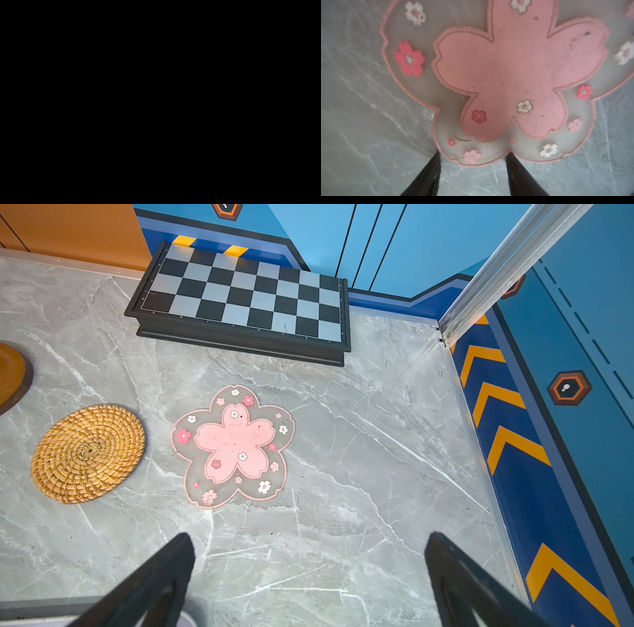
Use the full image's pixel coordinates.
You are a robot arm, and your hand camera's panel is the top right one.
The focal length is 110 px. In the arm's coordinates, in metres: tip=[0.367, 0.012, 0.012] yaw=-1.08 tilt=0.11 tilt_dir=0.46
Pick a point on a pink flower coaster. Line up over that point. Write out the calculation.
Pink flower coaster: at (507, 67)
Where the gripper would land: (472, 157)
Gap right in the image ≈ 0.021 m
Gap up in the image ≈ 0.073 m
Image right, in the arm's axes = (cos(yaw), sin(yaw)) = (cos(-1.08), sin(-1.08)) = (0.471, -0.882)
Image up, in the arm's axes = (-sin(yaw), cos(yaw)) = (0.882, 0.471)
Move = gap right × image right + gap up × image up = 0.021 × (0.471, -0.882) + 0.073 × (0.882, 0.471) = (0.074, 0.016) m
New position = tip + move = (0.367, 0.012) + (0.074, 0.016) = (0.441, 0.028) m
Length of the move = √(0.074² + 0.016²) = 0.076 m
Lined up already (within 0.02 m)? 0.076 ≥ 0.02, so no
